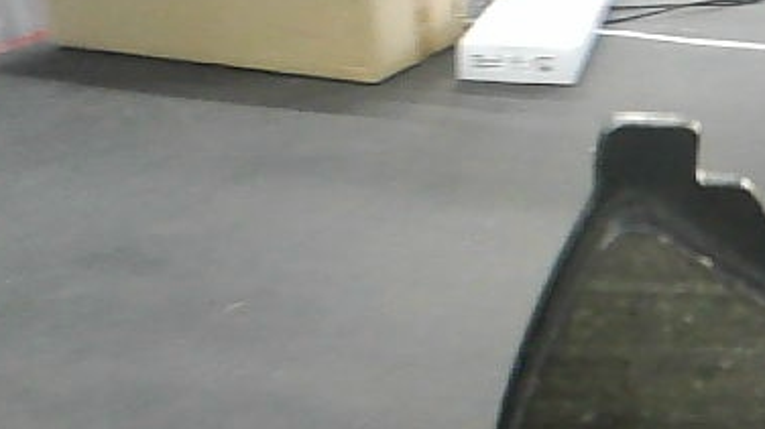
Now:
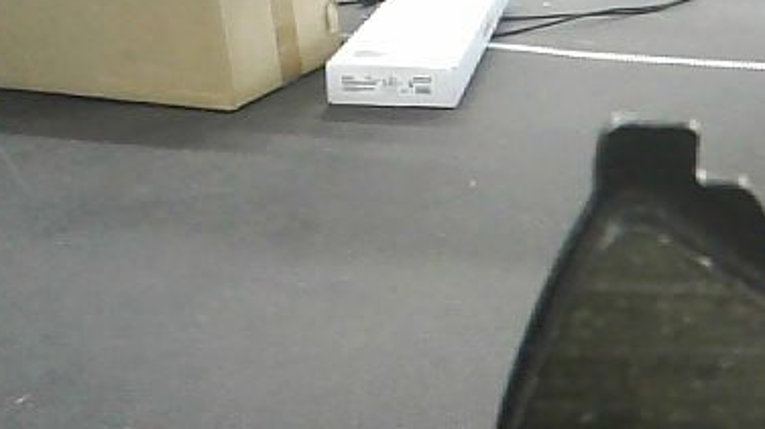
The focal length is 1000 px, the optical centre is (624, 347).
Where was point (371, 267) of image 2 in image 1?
[512, 215]
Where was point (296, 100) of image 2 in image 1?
[430, 75]
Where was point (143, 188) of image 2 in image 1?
[307, 145]
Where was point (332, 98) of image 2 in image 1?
[463, 74]
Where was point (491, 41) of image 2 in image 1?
[602, 28]
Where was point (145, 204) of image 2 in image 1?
[311, 158]
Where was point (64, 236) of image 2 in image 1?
[246, 182]
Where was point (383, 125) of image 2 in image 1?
[509, 98]
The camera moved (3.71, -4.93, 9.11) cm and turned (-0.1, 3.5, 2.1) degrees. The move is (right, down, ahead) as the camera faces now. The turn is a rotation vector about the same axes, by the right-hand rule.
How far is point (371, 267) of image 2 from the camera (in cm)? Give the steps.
In image 1: (512, 215)
Lens distortion: small
Without the rotation = (512, 215) rotated by (0.1, -3.5, -2.1) degrees = (445, 217)
Disparity in x = 445 - 371 = 74 px
Pixels from centre = 445 - 624 = -179 px
Depth = (focal length * move right - pixels from centre * move ahead) / disparity = (1000 * 3.71 - (-179) * 9.11) / 74 = (3710 - (-1630.69)) / 74 = 5340.69 / 74 = 72.2 cm
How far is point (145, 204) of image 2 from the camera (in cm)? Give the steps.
In image 1: (311, 158)
Lens distortion: small
Without the rotation = (311, 158) rotated by (0.1, -3.5, -2.1) degrees = (235, 165)
Disparity in x = 235 - 145 = 90 px
Pixels from centre = 235 - 624 = -389 px
Depth = (focal length * move right - pixels from centre * move ahead) / disparity = (1000 * 3.71 - (-389) * 9.11) / 90 = (3710 - (-3543.79)) / 90 = 7253.79 / 90 = 80.6 cm
